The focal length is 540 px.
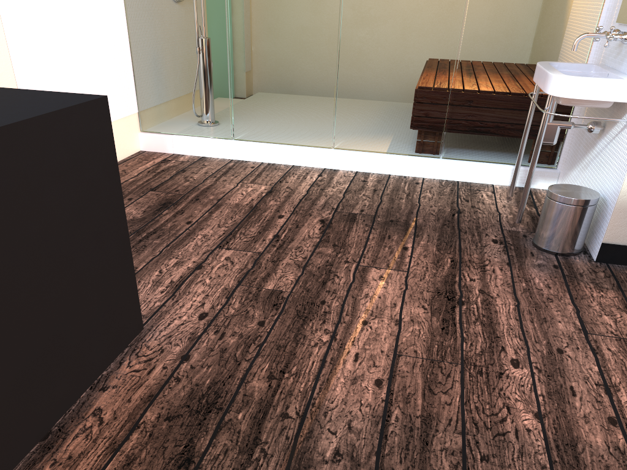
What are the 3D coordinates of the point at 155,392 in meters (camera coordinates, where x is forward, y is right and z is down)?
(1.56, -0.45, 0.39)

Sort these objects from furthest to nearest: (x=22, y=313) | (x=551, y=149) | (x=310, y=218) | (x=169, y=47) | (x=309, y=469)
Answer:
(x=169, y=47) > (x=551, y=149) > (x=310, y=218) > (x=309, y=469) > (x=22, y=313)

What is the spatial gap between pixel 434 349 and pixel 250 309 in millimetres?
663

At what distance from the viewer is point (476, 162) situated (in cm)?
335

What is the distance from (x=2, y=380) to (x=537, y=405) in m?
1.40

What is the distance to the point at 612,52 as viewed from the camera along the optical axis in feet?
8.71

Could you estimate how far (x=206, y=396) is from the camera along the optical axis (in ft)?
5.10

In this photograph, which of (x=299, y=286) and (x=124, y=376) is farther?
(x=299, y=286)

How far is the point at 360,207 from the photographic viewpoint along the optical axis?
2938mm

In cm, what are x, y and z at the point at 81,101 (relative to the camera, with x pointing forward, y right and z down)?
(135, -58, -39)

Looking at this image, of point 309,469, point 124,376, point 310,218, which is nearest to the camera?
point 309,469

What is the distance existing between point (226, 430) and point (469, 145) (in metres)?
2.50

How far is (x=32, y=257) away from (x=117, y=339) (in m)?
0.51

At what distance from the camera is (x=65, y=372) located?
1.44 meters

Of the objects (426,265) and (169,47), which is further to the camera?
(169,47)

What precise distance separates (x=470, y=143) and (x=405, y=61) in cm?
63

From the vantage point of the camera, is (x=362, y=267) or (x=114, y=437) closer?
(x=114, y=437)

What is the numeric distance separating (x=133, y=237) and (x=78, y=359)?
108 centimetres

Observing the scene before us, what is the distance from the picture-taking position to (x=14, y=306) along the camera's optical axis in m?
1.21

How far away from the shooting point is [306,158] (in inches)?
140

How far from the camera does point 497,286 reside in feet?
7.16

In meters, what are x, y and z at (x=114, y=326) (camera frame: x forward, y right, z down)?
(1.65, -0.61, 0.21)

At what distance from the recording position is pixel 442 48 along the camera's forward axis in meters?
3.11
